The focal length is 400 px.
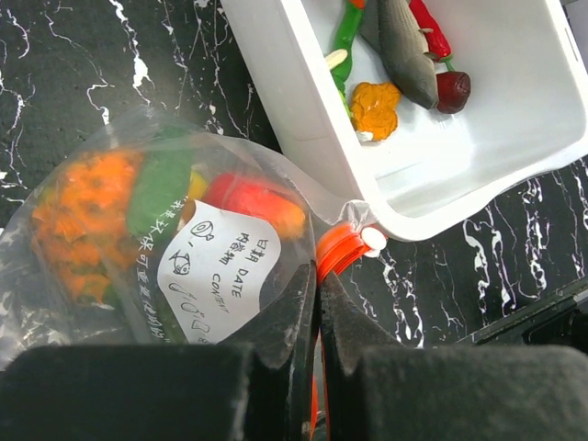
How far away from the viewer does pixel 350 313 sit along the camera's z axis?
0.316 ft

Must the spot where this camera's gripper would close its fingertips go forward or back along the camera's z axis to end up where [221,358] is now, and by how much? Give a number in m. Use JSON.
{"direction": "back", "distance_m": 0.114}

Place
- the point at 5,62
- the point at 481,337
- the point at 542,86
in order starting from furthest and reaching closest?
the point at 481,337, the point at 542,86, the point at 5,62

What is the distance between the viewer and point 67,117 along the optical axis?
1.086 ft

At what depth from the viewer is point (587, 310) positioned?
53.8 centimetres

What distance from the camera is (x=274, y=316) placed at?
95 millimetres

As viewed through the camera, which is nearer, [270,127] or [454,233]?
[270,127]

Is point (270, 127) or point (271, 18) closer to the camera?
point (271, 18)

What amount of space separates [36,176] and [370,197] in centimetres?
25.5

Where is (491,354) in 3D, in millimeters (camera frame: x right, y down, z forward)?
(17, 12, 33)

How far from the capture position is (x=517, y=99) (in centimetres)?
43.7

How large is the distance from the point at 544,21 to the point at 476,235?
0.247 meters

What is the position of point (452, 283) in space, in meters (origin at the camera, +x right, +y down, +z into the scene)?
(0.190, 0.075, 0.461)

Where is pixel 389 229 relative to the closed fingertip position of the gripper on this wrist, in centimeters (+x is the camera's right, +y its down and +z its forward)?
(5.4, -1.4, 11.1)

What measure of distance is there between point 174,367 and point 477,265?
1.670 ft

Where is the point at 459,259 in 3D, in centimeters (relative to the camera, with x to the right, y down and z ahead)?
(20.3, 4.8, 47.1)

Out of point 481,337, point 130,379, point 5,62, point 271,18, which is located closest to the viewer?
point 130,379

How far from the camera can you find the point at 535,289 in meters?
0.517

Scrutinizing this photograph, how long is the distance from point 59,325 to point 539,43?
20.21 inches

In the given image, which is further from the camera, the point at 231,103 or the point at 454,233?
the point at 454,233

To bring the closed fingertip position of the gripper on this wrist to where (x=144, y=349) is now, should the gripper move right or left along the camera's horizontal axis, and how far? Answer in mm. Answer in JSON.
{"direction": "left", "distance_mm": 22}

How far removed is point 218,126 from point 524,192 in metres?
0.430

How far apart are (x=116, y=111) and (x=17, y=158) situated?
81 mm

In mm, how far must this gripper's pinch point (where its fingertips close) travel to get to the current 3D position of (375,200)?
125

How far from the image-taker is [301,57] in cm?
25.8

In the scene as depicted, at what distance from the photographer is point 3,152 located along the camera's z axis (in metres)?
0.311

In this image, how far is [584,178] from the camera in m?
0.601
